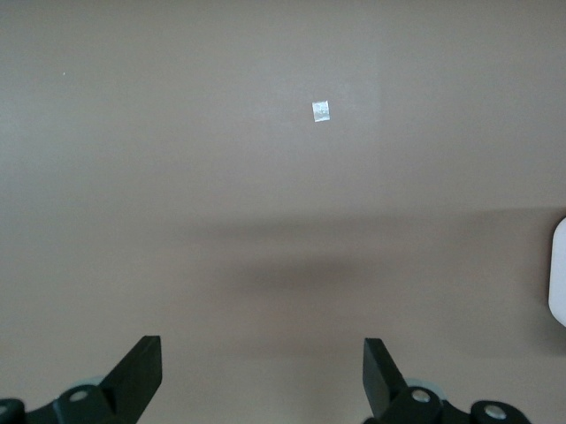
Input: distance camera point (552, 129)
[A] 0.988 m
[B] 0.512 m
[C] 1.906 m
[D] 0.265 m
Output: B
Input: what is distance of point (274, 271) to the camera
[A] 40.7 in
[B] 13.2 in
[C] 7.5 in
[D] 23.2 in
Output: D
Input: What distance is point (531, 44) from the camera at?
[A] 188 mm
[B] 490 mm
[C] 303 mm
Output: B
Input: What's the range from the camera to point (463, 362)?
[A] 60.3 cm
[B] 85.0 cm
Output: A
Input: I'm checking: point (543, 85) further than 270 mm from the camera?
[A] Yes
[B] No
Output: A
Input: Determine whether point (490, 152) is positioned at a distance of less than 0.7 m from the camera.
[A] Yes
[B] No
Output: A
